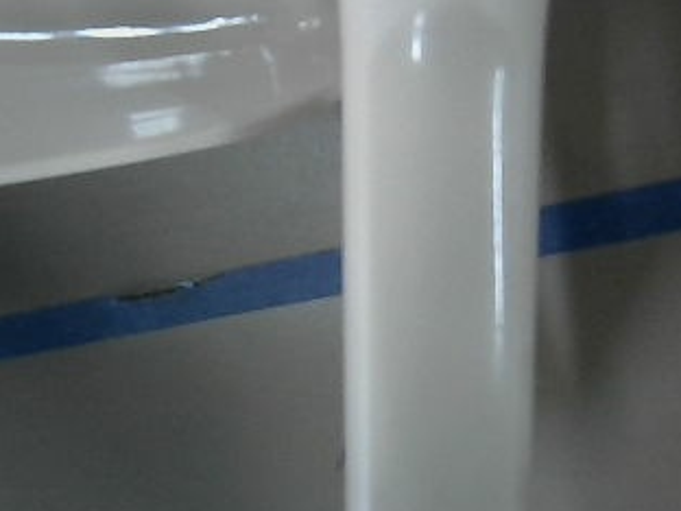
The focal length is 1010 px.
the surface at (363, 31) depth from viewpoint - 11.8 cm
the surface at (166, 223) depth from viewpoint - 19.4 cm
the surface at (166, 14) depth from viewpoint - 17.2 cm
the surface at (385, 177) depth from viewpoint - 11.9 cm
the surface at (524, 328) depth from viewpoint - 12.4 cm
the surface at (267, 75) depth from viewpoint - 17.5 cm
